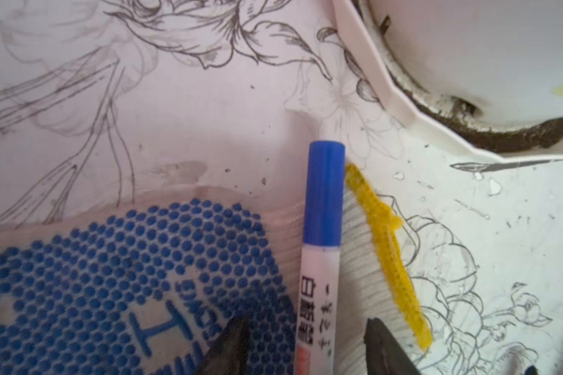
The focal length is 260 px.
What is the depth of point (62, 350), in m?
0.088
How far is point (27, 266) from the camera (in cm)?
8.9
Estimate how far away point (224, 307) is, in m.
0.094
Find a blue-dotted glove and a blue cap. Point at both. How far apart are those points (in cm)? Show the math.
Blue-dotted glove: pixel (89, 278), depth ≈ 9.0 cm
Blue cap: pixel (324, 194), depth ≈ 9.1 cm
Offset across the image ≈ 8.6 cm
Depth offset = 9.1 − 9.0 = 0.1 cm
Distance = √(offset across the image² + depth offset²) = √(8.6² + 0.1²) = 8.6 cm
